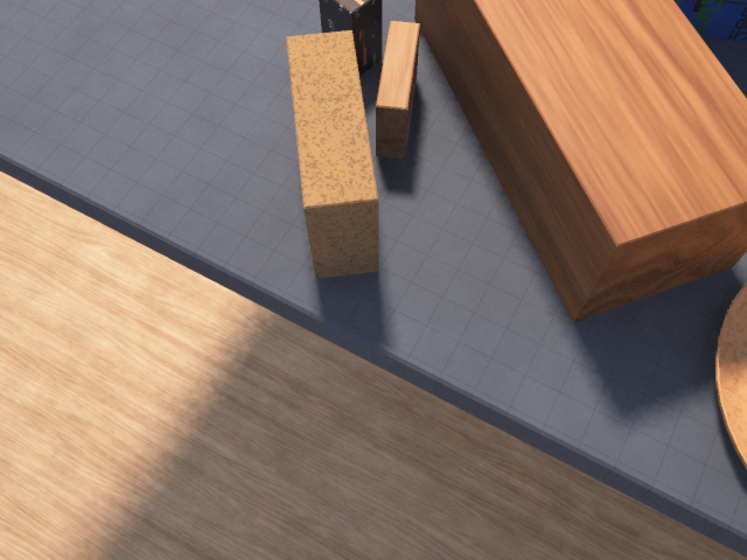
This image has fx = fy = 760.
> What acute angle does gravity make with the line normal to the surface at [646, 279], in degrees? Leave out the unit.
90
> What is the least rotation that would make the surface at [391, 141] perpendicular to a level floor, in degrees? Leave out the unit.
0
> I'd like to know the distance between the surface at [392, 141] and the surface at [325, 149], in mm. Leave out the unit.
90
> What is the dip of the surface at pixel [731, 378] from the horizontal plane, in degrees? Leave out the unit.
20
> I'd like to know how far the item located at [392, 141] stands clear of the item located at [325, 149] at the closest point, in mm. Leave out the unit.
9
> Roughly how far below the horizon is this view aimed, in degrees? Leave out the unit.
63
